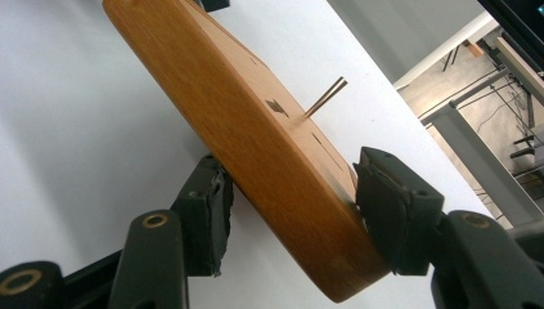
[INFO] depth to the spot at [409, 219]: 70 mm
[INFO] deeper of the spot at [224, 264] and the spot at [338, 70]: the spot at [338, 70]
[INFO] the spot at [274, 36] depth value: 313 mm
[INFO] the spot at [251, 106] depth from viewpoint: 81 mm
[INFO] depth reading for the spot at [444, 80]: 3409 mm
